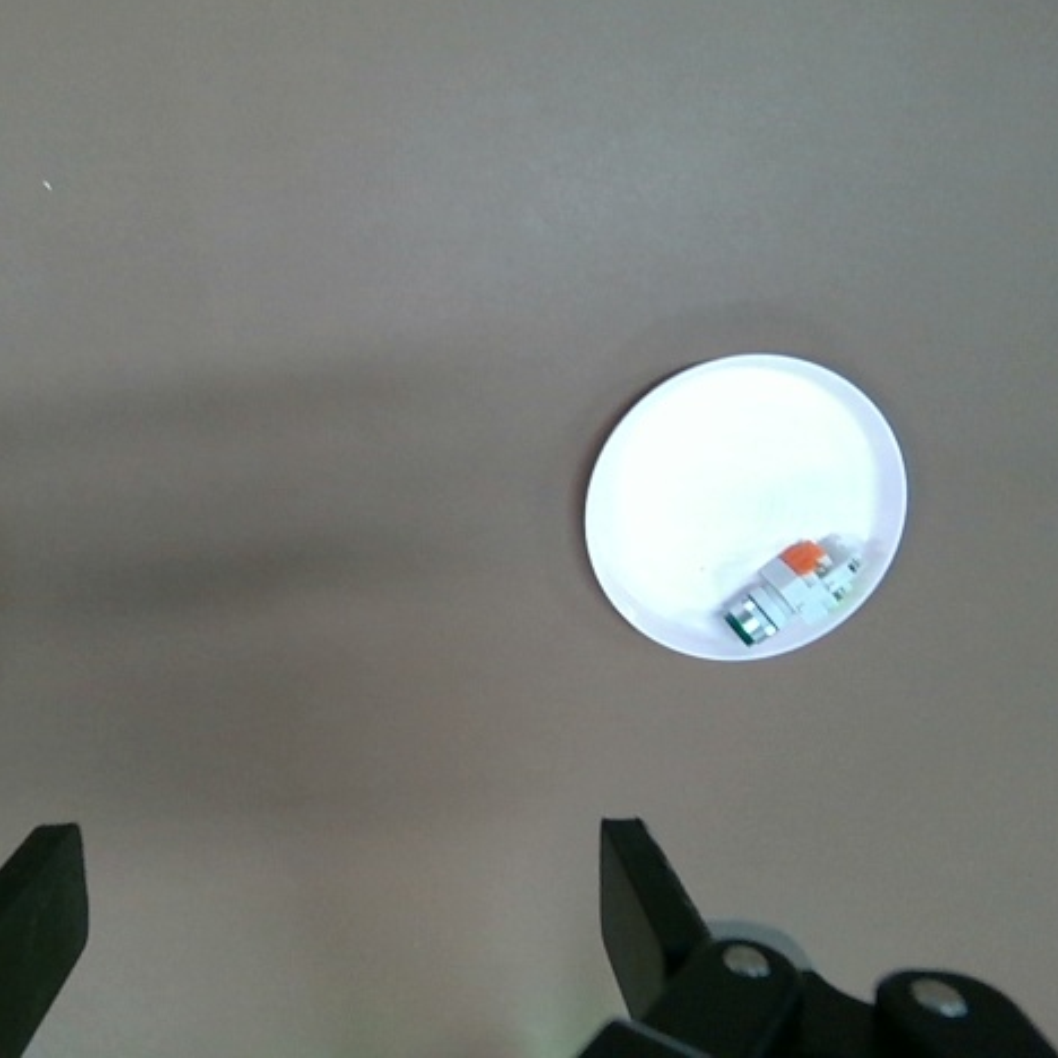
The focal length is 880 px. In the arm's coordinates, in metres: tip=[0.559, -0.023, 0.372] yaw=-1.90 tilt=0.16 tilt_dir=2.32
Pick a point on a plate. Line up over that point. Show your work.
Plate: pixel (753, 453)
Spot straight below the gripper: (423, 459)
Gap right in the picture ≈ 0.194 m
Gap up in the picture ≈ 0.005 m
Picture right, in the arm's axes = (cos(yaw), sin(yaw)) = (cos(-1.90), sin(-1.90)) = (-0.323, -0.946)
Picture up, in the arm's axes = (-sin(yaw), cos(yaw)) = (0.946, -0.323)
Move = gap right * picture right + gap up * picture up = 0.194 * (-0.323, -0.946) + 0.005 * (0.946, -0.323) = (-0.058, -0.185) m
Target = tip + move = (0.559, -0.023) + (-0.058, -0.185) = (0.501, -0.208) m
Distance to move = sqrt((-0.058)^2 + (-0.185)^2) = 0.194 m
Already lined up (within 0.02 m)? 0.194 >= 0.02, so no
